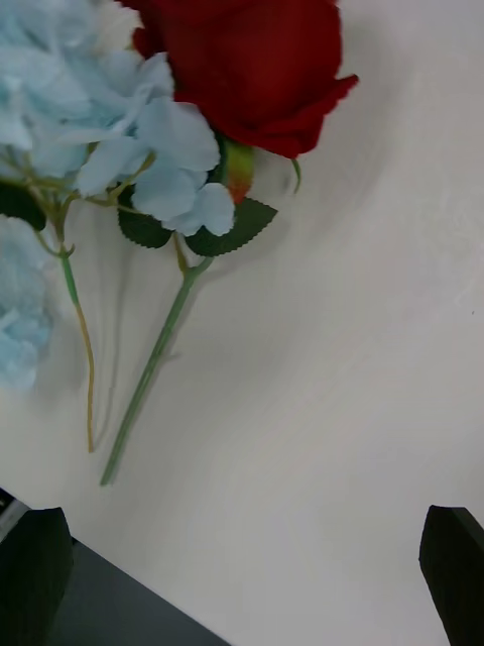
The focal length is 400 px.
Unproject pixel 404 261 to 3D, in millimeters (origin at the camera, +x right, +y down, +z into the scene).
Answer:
(83, -31, 196)

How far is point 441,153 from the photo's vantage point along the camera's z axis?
0.576ft

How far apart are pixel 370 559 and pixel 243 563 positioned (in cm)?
9.8

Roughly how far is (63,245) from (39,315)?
0.06 metres

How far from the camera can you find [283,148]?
0.494 ft

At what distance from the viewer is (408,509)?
245 millimetres

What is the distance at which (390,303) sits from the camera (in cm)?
20.5

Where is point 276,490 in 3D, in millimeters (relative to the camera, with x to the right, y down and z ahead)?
(27, 114, 271)

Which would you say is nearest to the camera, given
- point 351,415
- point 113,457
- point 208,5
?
point 208,5

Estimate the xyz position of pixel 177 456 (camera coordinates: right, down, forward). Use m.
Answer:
(-0.043, 0.096, 0.287)

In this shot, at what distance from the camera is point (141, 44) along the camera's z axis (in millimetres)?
157

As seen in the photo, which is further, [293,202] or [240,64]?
[293,202]

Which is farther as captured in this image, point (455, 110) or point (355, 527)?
point (355, 527)

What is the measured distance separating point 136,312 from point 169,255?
4.6 centimetres

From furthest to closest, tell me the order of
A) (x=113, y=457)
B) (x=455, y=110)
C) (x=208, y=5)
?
1. (x=113, y=457)
2. (x=455, y=110)
3. (x=208, y=5)

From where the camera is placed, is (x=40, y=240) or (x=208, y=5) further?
(x=40, y=240)

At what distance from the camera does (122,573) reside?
1.187ft

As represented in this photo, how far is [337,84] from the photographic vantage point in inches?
5.95

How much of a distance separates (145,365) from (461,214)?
0.20 m

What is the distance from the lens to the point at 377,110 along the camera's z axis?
0.18 m

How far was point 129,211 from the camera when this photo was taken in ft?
0.62

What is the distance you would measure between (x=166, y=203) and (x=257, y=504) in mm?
214

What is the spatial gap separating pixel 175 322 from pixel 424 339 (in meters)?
0.14
